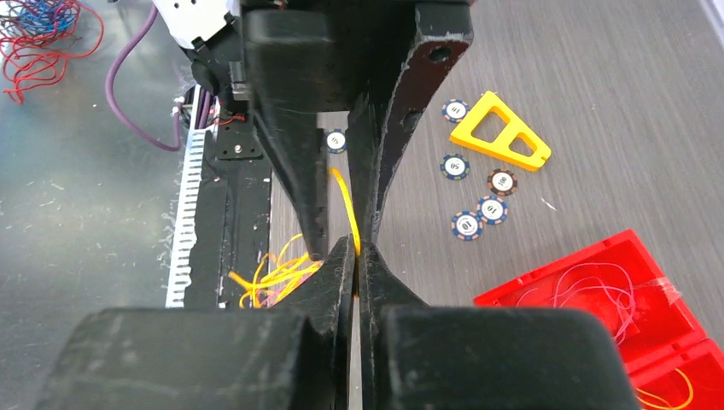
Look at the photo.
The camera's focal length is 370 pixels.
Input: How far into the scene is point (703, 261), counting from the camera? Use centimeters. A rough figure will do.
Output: Around 46 cm.
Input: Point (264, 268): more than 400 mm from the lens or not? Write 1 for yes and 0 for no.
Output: 1
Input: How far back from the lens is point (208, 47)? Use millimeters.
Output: Around 418 mm.
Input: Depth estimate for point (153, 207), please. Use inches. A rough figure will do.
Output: Around 20 in.
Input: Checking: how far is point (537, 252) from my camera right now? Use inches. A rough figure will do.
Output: Around 18 in.
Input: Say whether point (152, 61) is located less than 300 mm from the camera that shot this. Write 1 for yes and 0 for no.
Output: 0
